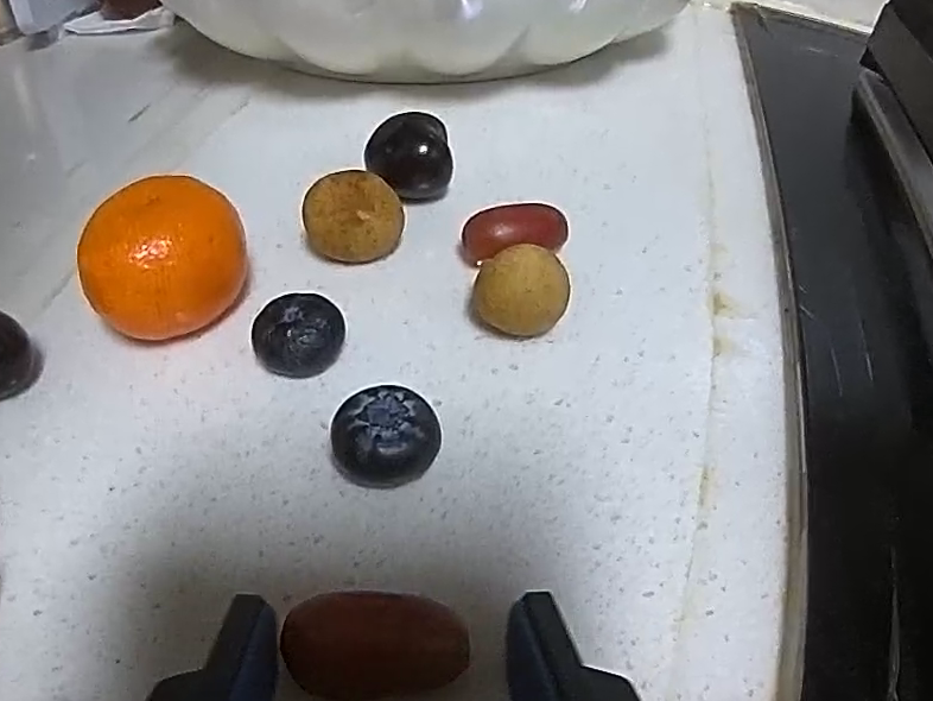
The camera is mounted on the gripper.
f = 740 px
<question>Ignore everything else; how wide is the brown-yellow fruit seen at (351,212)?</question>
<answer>My estimate is 2.7 cm.</answer>
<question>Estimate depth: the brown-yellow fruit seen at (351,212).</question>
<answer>18.9 cm or so.</answer>
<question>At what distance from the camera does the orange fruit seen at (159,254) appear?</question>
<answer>Estimated at 16.7 cm.</answer>
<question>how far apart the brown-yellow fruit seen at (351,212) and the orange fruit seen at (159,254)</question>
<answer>Estimated: 5.3 cm.</answer>
